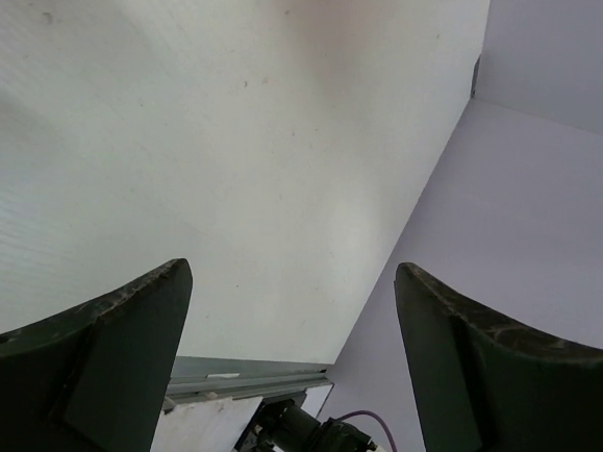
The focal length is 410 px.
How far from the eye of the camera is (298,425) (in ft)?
1.915

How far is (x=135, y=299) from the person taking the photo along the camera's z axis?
4.10 inches

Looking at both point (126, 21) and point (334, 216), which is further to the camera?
point (334, 216)

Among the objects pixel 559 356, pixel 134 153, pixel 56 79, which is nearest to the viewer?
pixel 559 356

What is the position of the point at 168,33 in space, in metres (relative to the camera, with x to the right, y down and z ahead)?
(-0.065, -0.094, 0.198)

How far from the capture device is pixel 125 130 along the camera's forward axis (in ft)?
0.656

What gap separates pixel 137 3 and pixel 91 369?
162 millimetres

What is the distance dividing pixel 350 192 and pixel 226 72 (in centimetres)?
28.7

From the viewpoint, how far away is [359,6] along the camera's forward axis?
34.0cm

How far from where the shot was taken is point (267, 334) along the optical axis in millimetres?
465

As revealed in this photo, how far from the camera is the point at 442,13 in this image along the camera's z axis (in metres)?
0.518

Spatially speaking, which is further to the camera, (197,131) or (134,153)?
(197,131)

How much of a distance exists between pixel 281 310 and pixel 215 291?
0.506ft

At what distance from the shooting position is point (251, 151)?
296 mm

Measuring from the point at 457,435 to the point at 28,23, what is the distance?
7.40 inches

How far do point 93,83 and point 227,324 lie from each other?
250 millimetres

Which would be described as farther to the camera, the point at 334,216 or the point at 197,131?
the point at 334,216

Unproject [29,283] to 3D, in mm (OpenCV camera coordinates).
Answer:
(-127, 27, 191)

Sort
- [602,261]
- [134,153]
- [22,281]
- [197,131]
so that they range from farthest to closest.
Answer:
[602,261] > [197,131] > [134,153] > [22,281]

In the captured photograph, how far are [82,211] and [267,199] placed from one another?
16.4cm

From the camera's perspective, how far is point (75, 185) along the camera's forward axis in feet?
0.622

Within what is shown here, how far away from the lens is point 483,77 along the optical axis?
89.3cm

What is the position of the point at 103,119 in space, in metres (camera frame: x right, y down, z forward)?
(-0.091, -0.049, 0.188)
